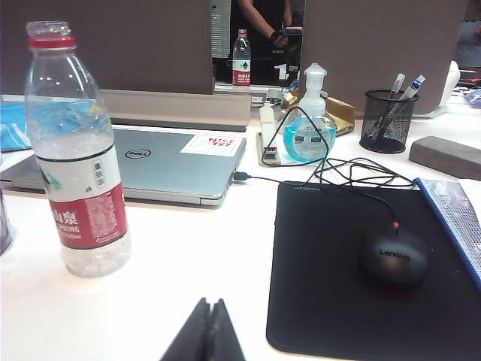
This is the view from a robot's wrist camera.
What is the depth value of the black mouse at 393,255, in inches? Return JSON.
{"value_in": 12.5}
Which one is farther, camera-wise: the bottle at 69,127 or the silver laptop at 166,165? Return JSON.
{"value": "silver laptop"}
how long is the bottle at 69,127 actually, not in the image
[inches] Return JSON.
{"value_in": 8.8}
